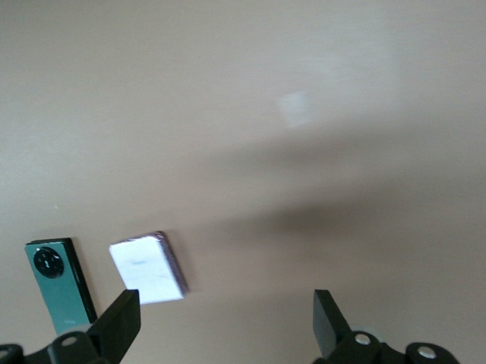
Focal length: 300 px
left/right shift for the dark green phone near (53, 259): 24.6 cm left
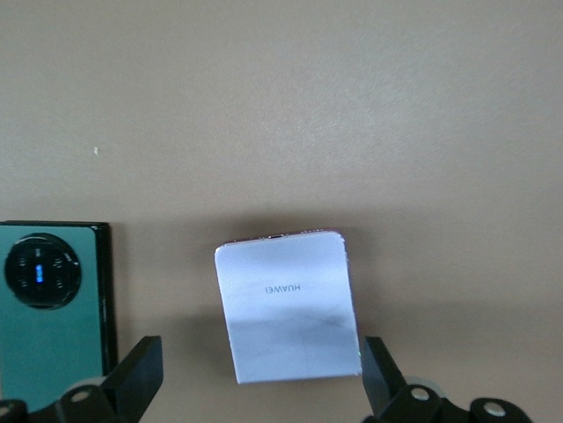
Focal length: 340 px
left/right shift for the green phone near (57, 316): 12.8 cm left
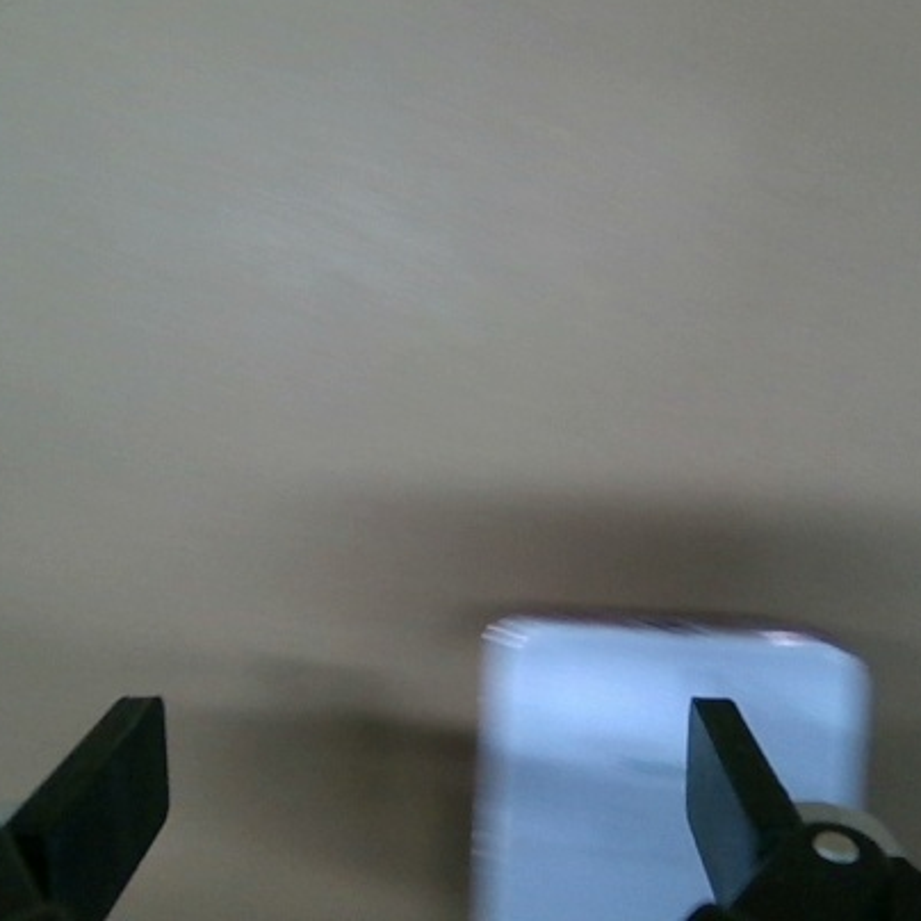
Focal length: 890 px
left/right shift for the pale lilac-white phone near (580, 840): 3.1 cm right
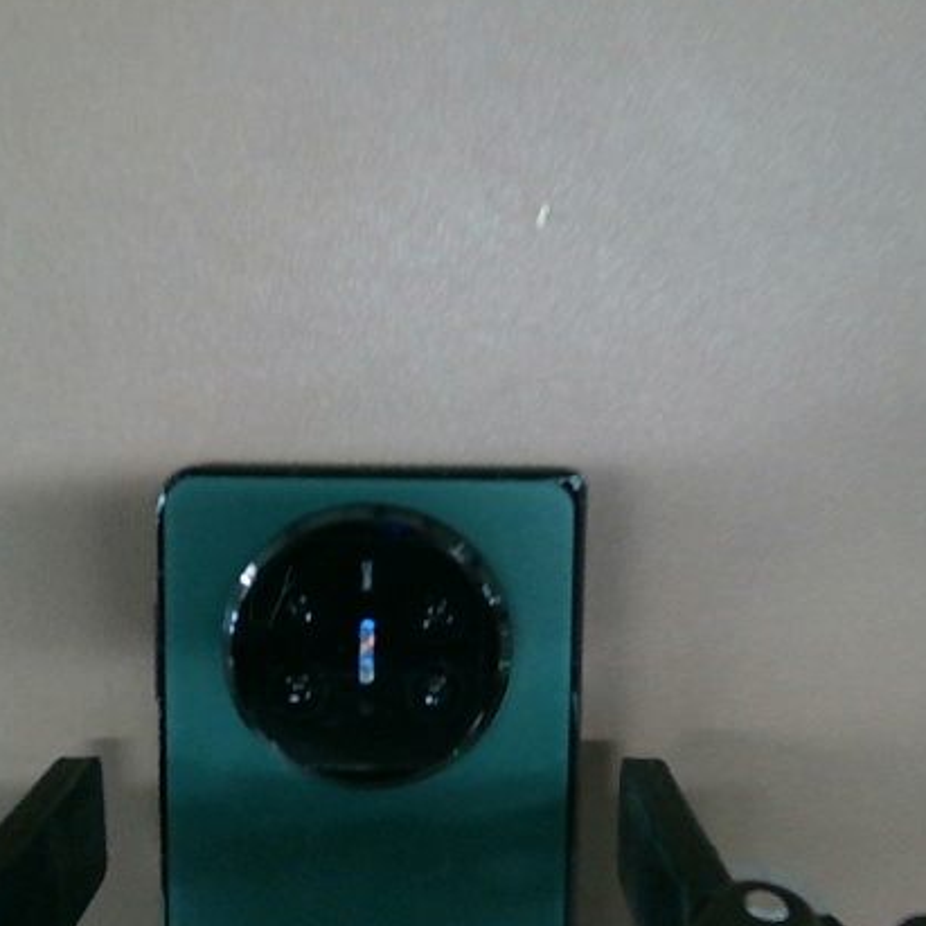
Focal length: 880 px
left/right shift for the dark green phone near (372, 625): 0.3 cm right
